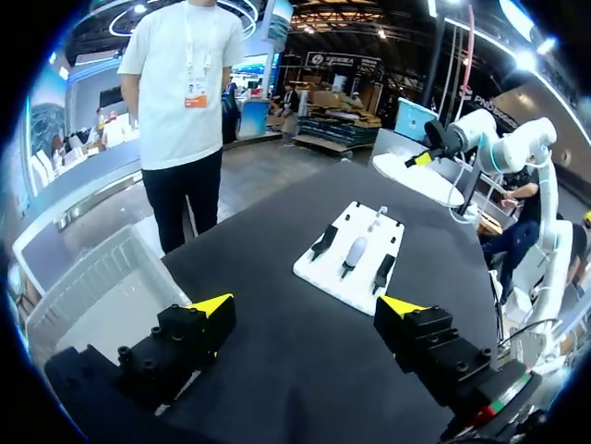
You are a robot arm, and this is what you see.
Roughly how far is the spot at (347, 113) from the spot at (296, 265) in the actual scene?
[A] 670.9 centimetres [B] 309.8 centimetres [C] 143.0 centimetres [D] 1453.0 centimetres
B
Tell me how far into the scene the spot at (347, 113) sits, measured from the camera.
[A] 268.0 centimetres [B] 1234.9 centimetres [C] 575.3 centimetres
A
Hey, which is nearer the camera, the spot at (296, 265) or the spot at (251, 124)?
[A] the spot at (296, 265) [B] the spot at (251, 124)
A
